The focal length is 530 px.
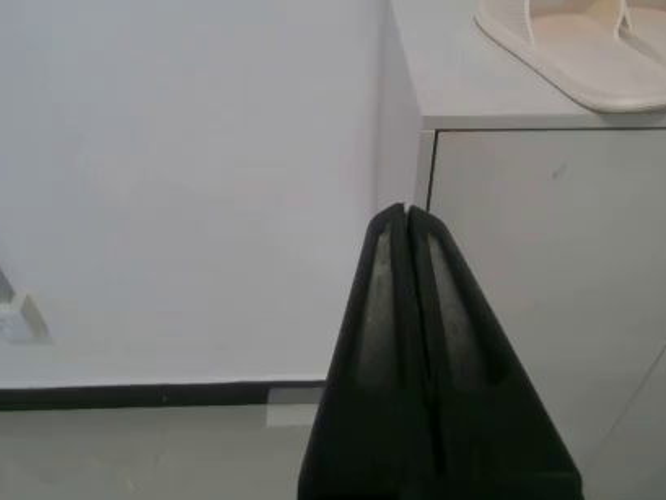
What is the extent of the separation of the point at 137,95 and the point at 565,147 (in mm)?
414

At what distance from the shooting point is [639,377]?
45.1cm

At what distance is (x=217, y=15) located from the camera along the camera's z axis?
0.483 meters

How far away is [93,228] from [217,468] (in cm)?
40.9

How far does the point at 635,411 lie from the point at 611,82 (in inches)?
13.89

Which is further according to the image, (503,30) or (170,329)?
(170,329)

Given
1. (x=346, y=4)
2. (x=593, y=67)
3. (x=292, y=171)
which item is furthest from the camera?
(x=292, y=171)

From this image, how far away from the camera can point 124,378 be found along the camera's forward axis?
32.88 inches

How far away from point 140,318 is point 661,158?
0.655 meters

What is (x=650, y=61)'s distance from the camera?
11.56 inches

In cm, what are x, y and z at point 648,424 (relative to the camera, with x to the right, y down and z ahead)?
(31.5, 17.4, 51.0)

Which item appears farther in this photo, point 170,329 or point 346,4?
point 170,329

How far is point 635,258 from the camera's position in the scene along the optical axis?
351mm

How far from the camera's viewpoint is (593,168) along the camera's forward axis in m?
0.300

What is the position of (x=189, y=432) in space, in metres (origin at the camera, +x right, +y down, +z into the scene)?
(-0.225, 0.287, 0.848)

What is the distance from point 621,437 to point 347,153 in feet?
1.346

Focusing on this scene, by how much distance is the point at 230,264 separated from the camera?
678 mm

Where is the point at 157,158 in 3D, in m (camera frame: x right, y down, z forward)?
(-0.188, -0.098, 0.577)

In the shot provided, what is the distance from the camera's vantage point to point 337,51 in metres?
0.500

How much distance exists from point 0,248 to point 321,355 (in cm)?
44.1

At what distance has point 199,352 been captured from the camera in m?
0.797

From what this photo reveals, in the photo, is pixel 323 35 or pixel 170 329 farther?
pixel 170 329

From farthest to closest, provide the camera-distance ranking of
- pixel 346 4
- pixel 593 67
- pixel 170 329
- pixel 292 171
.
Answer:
pixel 170 329, pixel 292 171, pixel 346 4, pixel 593 67
